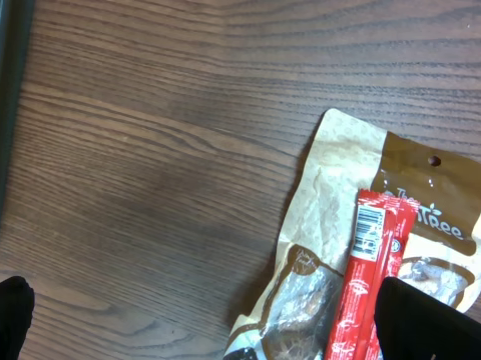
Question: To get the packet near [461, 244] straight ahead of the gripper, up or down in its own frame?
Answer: Down

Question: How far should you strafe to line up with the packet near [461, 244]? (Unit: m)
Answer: Right: 0.167 metres

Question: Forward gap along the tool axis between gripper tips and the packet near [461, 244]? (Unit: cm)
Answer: Approximately 9.6 centimetres

